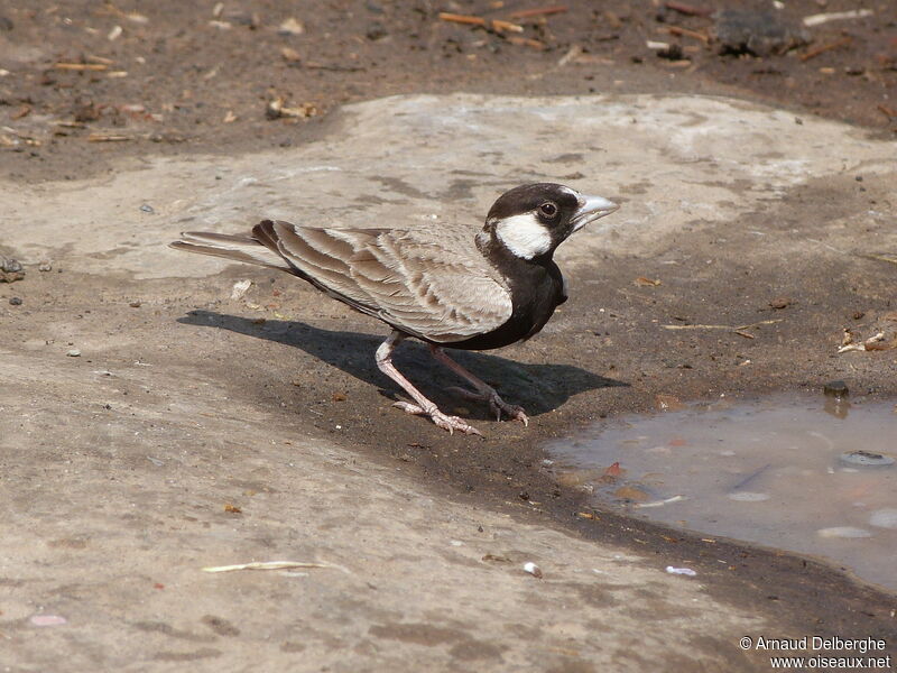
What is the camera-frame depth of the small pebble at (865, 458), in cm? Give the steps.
Edges: (840, 456), (896, 461)
True size parallel to the image plane ≈ 29.2 cm
Apparent size = √((896 − 840)² + (461 − 456)²) = 56 px
Focal length ≈ 1160 px
Distance from the camera = focal length × true size / apparent size = 1160 × 29.2 / 56 = 604.9 cm
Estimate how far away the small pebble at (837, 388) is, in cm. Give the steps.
Edges: (823, 390), (848, 388)
True size parallel to the image plane ≈ 15.0 cm
Apparent size = √((848 − 823)² + (390 − 388)²) = 25 px
Distance from the camera = focal length × true size / apparent size = 1160 × 15.0 / 25 = 696.0 cm
